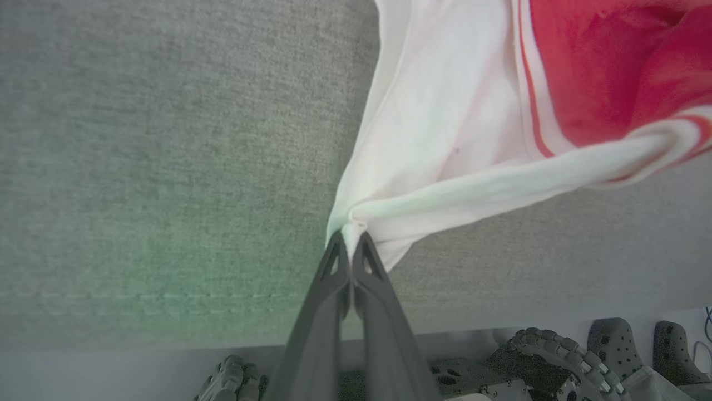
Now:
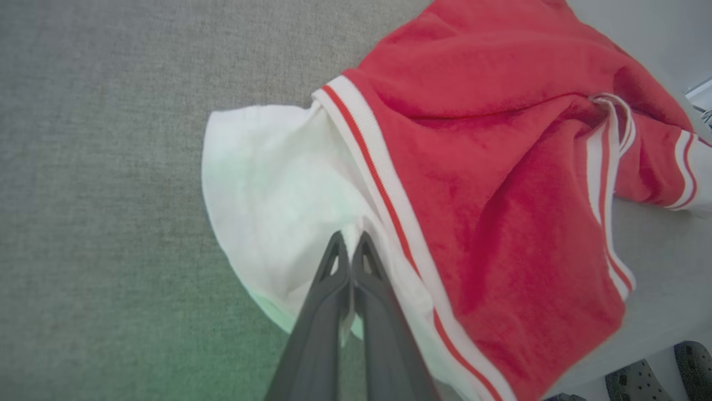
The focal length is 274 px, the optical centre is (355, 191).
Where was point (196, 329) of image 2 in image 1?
[337, 146]
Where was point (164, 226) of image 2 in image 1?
[310, 26]
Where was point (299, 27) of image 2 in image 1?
out of view
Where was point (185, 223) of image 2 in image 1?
[332, 28]
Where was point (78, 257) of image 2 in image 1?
[217, 38]
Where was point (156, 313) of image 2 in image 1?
[299, 119]
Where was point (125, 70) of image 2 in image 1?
out of view
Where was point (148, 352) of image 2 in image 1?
[289, 159]
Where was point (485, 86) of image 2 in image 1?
out of view
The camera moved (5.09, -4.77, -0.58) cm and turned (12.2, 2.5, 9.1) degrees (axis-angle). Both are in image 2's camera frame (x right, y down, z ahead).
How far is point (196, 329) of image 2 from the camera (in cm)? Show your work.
Same point in image 1: (337, 146)
Lens distortion: small
With the camera's turn undone = (337, 146) rotated by (-12.2, -2.5, -9.1) degrees = (323, 209)
Disparity in x = 323 − 196 = 127 px
Pixels from centre = 323 − 355 = -32 px
Depth = (focal length × move right − pixels from centre × move ahead) / disparity = (274 × 5.09 − (-32) × (-0.58)) / 127 = (1394.66 − 18.56) / 127 = 1376.1 / 127 = 10.8 cm
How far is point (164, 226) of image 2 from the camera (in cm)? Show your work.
Same point in image 1: (310, 26)
Lens distortion: small
With the camera's turn undone = (310, 26) rotated by (-12.2, -2.5, -9.1) degrees = (283, 105)
Disparity in y = 105 − 226 = -121 px
Pixels from centre = 105 − 191 = -86 px
Depth = (focal length × move down − pixels from centre × move ahead) / disparity = (274 × (-4.77) − (-86) × (-0.58)) / (-121) = (-1306.98 − 49.88) / (-121) = -1356.86 / (-121) = 11.2 cm
